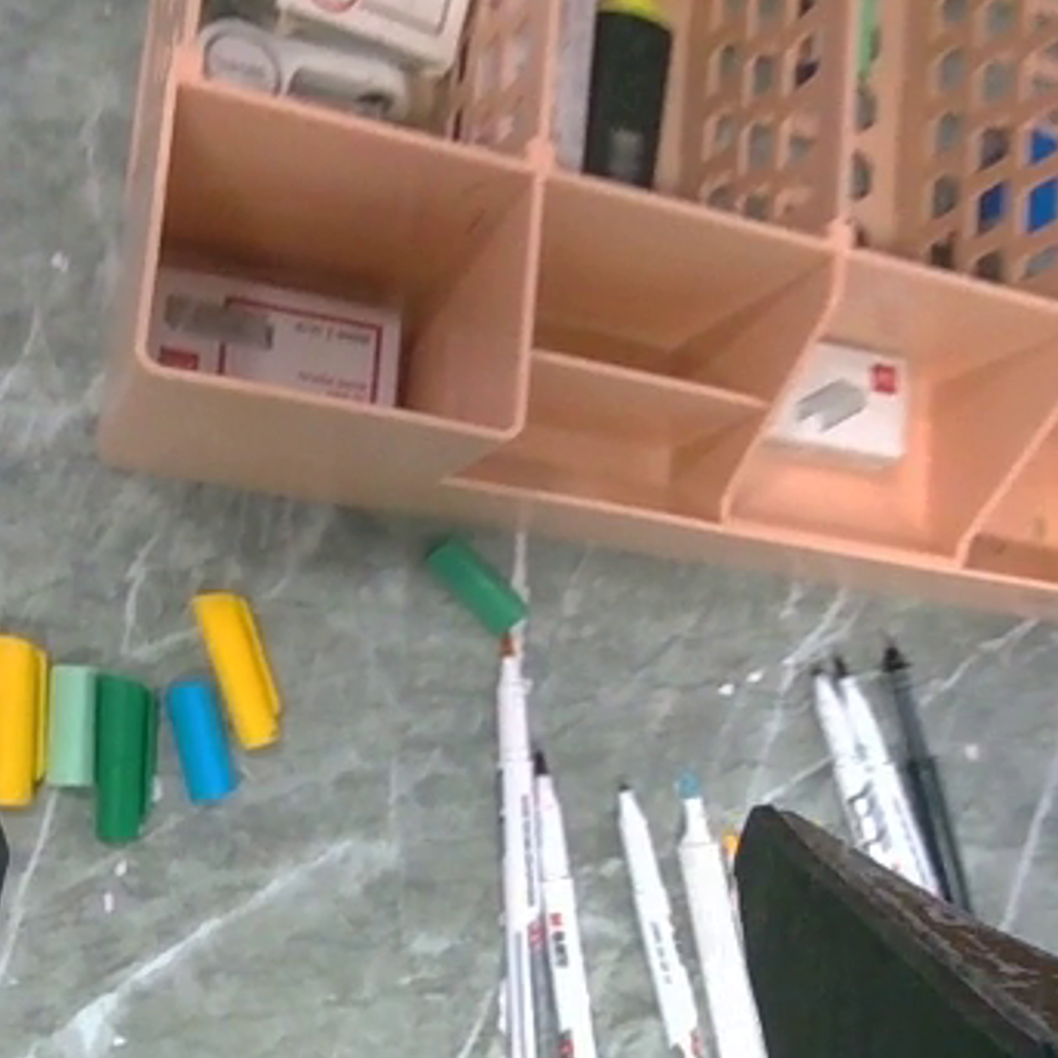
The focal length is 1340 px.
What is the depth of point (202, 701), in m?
0.344
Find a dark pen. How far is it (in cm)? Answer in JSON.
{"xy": [920, 769], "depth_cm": 41.7}
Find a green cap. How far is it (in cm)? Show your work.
Pixel: (476, 584)
Edges: (437, 547), (516, 625)
Span in the image = sqrt((516 - 437)^2 + (625 - 547)^2) = 111 px
Physical span ≈ 3.1 cm
Distance = focal length * physical span / span in the image = 1340 * 3.1 / 111 = 37.4 cm
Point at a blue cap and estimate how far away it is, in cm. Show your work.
Pixel: (192, 707)
Edges: (186, 679), (216, 799)
Span in the image = sqrt((216 - 186)^2 + (799 - 679)^2) = 124 px
Physical span ≈ 3.2 cm
Distance = focal length * physical span / span in the image = 1340 * 3.2 / 124 = 34.6 cm
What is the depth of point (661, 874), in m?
0.393
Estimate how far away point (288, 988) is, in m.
0.354
